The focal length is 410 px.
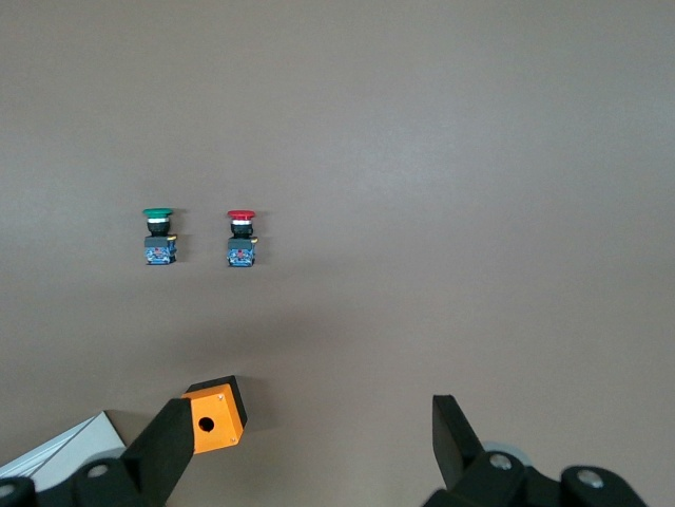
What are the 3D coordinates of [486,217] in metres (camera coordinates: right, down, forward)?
(0.212, -0.055, 0.589)

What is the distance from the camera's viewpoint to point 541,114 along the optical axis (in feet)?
1.874

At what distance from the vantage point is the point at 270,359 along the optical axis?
61.3 centimetres

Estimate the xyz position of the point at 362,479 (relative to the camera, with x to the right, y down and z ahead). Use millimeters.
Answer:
(35, 352, 638)

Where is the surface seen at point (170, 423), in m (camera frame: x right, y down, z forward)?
(-0.055, 0.054, 0.131)

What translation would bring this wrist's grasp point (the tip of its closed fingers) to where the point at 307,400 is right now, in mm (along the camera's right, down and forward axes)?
(-39, 162, 458)

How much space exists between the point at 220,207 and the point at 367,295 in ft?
0.812

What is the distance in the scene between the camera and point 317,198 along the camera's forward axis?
1.920ft

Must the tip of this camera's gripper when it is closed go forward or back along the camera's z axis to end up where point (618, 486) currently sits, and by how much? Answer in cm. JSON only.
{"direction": "back", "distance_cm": 7.1}

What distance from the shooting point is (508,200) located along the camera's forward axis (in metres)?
0.586

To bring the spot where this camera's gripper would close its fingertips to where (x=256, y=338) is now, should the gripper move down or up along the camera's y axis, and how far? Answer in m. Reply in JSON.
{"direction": "down", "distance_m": 0.064}

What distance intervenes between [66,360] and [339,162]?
505mm

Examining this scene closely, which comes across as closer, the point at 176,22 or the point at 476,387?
the point at 176,22

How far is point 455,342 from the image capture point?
611 millimetres

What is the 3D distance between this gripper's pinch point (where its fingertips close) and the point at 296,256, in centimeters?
43.9

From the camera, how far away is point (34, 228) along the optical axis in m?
0.586

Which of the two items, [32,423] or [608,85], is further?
[32,423]

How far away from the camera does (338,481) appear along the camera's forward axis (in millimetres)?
638

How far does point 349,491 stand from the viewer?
0.641 m

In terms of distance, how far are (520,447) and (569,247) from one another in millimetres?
317

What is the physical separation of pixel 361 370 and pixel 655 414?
46.1 centimetres

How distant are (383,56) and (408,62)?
0.036 meters

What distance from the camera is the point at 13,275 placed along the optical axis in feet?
1.950

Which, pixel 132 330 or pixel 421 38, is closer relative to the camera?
pixel 421 38

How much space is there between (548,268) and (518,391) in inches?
7.58
